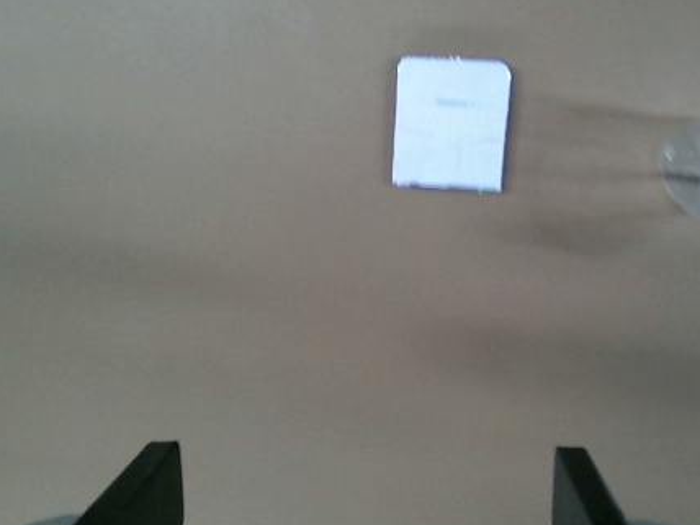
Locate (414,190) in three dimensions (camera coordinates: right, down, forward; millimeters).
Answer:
(46, -51, 445)

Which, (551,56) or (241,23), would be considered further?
(241,23)

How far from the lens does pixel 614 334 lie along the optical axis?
446 mm

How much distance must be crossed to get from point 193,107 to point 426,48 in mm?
169

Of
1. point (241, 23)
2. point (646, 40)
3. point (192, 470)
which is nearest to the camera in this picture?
point (646, 40)

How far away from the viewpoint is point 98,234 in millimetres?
493

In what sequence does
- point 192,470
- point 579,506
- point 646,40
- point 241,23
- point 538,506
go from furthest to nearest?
point 192,470, point 538,506, point 241,23, point 646,40, point 579,506

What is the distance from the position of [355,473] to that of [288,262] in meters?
0.177

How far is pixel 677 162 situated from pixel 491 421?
23.2cm

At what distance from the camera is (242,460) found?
0.523 m

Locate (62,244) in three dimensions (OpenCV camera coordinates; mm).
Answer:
(-215, -14, 500)

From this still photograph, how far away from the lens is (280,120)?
44.9 centimetres

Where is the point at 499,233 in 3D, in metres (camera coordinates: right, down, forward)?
(0.107, -0.021, 0.442)

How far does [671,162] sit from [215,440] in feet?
1.321

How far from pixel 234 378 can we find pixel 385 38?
0.279 m

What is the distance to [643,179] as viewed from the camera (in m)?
0.415

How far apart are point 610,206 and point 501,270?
0.089 metres

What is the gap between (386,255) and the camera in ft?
1.510

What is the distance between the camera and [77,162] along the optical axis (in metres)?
0.481

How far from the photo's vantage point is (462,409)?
0.480 m

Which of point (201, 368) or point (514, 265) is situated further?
point (201, 368)

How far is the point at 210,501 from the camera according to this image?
1.763 ft

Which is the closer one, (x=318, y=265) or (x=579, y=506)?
(x=579, y=506)
